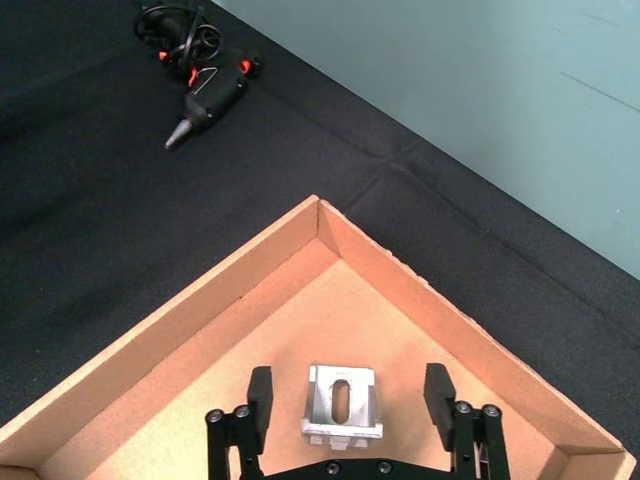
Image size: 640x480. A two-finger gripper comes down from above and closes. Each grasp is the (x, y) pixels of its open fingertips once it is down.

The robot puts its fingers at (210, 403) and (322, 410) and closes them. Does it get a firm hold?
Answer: No

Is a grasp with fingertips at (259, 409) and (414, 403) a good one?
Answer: Yes

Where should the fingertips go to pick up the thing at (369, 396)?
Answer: [[282, 401], [394, 409]]

